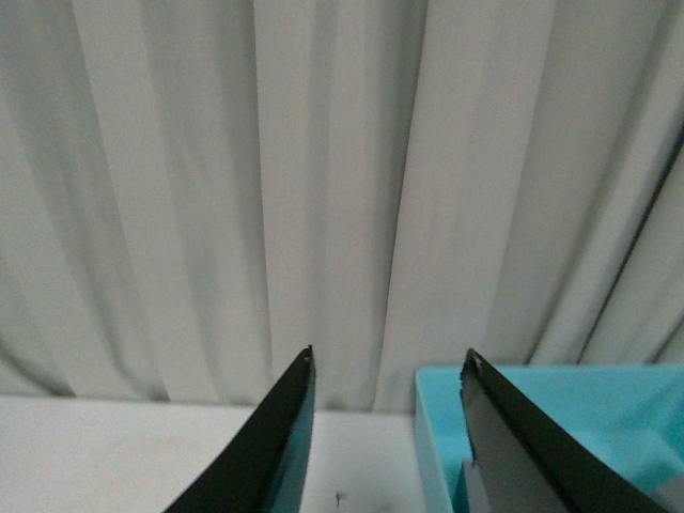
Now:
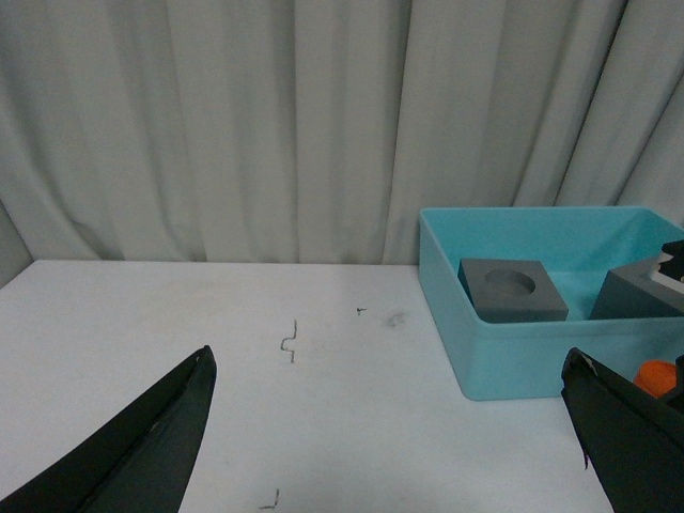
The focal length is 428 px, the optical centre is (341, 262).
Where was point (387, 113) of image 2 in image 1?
[377, 266]
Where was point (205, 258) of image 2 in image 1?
[168, 398]
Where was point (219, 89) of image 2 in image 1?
[171, 240]
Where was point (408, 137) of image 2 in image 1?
[403, 296]
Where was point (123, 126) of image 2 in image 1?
[59, 273]
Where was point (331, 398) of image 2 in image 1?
out of view
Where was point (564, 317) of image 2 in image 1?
out of view
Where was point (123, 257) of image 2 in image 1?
[72, 392]
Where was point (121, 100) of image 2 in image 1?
[54, 247]
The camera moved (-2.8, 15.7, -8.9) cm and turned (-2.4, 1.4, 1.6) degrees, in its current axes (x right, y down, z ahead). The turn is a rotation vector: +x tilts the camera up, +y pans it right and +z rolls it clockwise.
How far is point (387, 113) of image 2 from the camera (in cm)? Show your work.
Same point in image 1: (377, 266)
Lens distortion: small
Without the rotation = (377, 266) rotated by (2.4, -1.4, -1.6) degrees = (366, 247)
Disparity in y = 247 - 113 = 134 px
Pixels from centre = 247 - 262 = -15 px
Depth = (focal length * move down - pixels from centre * move ahead) / disparity = (428 * 15.7 - (-15) * (-8.9)) / 134 = (6719.6 - 133.5) / 134 = 6586.1 / 134 = 49.2 cm
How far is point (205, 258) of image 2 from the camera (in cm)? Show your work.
Same point in image 1: (168, 398)
Lens distortion: small
Without the rotation = (168, 398) rotated by (2.4, -1.4, -1.6) degrees = (162, 385)
Disparity in y = 385 - 258 = 127 px
Pixels from centre = 385 - 262 = 123 px
Depth = (focal length * move down - pixels from centre * move ahead) / disparity = (428 * 15.7 - 123 * (-8.9)) / 127 = (6719.6 - (-1094.7)) / 127 = 7814.3 / 127 = 61.5 cm
